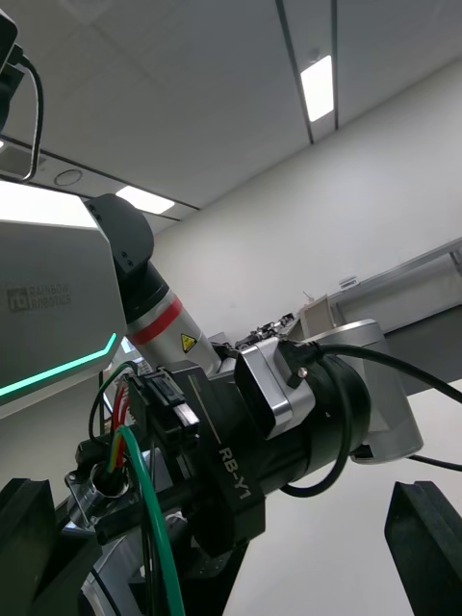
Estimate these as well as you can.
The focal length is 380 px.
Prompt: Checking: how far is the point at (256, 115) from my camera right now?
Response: I'd estimate 3.80 m.

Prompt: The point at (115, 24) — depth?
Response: I'd estimate 2.14 m.

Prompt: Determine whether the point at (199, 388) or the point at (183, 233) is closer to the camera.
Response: The closer one is the point at (199, 388).

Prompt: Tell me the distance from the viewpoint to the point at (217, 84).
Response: I'd say 3.04 m.

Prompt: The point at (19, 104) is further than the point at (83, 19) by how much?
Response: Something like 0.37 m.

